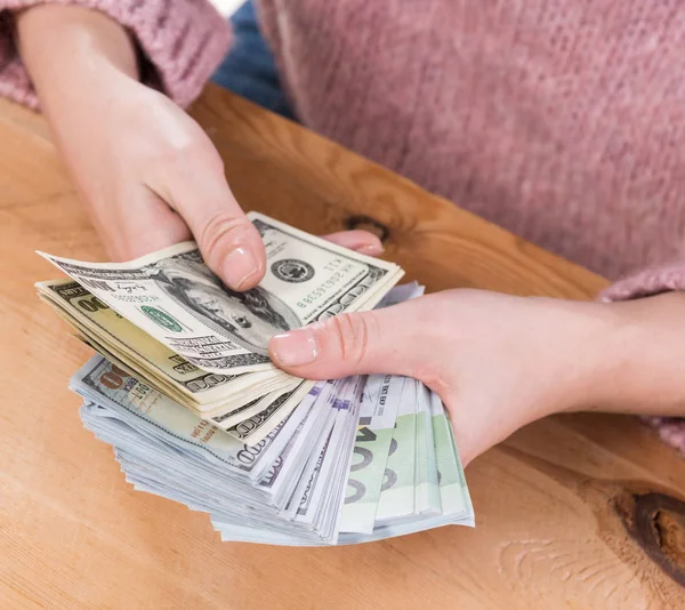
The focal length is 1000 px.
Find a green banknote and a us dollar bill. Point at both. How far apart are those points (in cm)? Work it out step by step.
Green banknote: pixel (371, 452), depth ≈ 38.7 cm
Us dollar bill: pixel (227, 312), depth ≈ 41.6 cm
Gap in the image plane ≈ 8.0 cm
Depth gap = 41.6 - 38.7 = 2.9 cm
Total distance = √(gap in the image plane² + depth gap²) = √(8.0² + 2.9²) = 8.5 cm
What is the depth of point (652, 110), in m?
0.531
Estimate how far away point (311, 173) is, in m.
0.535
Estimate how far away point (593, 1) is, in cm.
51.9
